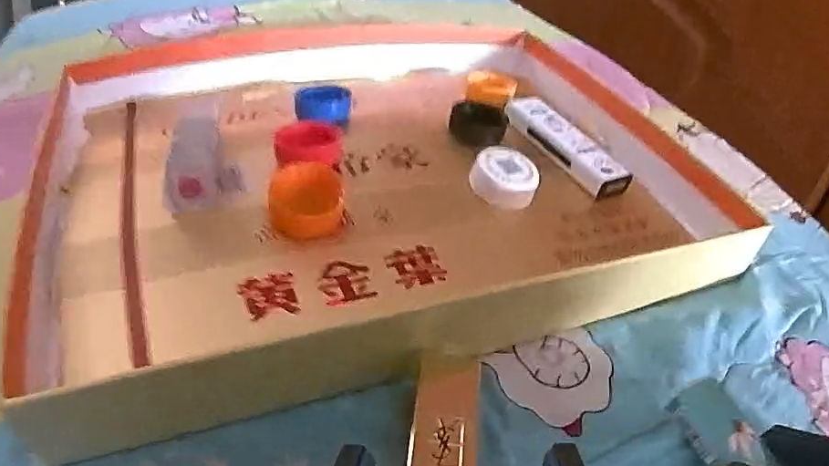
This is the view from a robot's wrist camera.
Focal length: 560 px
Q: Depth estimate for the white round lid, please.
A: 0.236 m
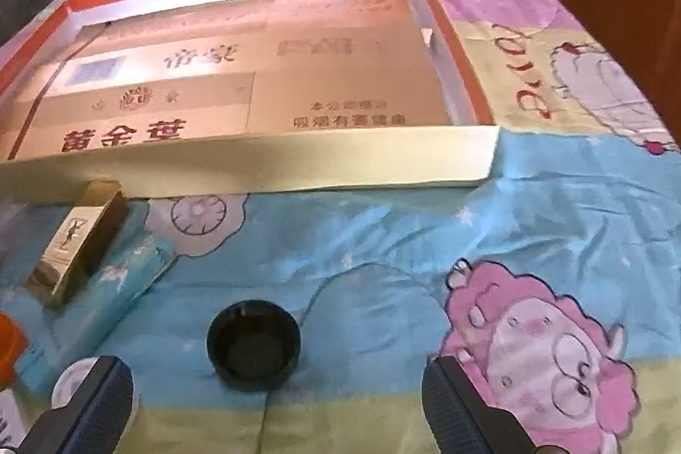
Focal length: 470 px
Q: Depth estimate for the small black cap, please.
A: 0.152 m
